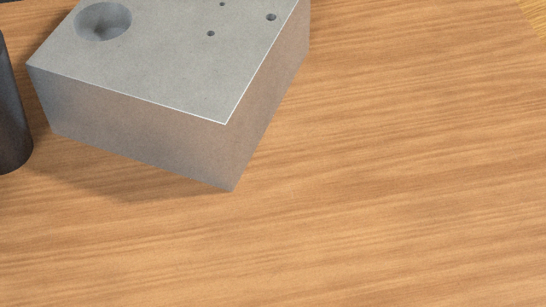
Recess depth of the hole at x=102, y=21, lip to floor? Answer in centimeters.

2.5

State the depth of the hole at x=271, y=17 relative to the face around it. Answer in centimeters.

0.6

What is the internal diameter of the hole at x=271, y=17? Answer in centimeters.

0.8

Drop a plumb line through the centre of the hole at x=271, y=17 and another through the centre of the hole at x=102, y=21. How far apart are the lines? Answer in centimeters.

12.1

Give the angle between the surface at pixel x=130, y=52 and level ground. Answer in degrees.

0

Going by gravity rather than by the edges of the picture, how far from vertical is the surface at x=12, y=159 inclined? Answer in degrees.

6

